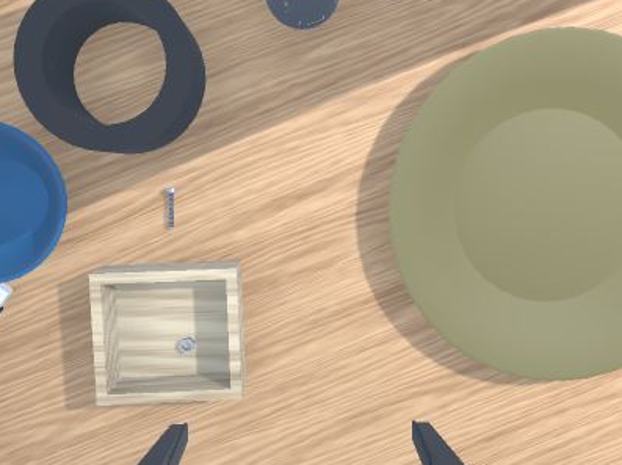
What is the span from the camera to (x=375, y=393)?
400 mm

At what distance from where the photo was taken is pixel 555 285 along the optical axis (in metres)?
0.391

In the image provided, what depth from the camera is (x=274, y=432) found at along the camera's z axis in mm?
400

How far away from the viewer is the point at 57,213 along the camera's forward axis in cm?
36.0

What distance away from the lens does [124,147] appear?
32.2 cm

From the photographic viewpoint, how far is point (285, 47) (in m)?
0.365

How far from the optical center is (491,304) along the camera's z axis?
0.387 meters

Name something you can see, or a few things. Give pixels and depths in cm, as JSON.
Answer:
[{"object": "plate", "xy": [556, 204], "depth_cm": 38.4}, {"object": "tray", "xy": [159, 329], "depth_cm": 38.3}, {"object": "bolt", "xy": [171, 204], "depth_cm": 37.0}]

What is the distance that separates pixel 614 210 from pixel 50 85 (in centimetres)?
40.5

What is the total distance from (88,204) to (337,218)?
0.595 ft

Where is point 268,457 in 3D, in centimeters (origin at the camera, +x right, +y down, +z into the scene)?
(-3.2, 17.2, 40.2)

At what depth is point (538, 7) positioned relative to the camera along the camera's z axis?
0.369 meters

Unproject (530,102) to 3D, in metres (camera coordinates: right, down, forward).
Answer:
(0.160, -0.095, 0.372)
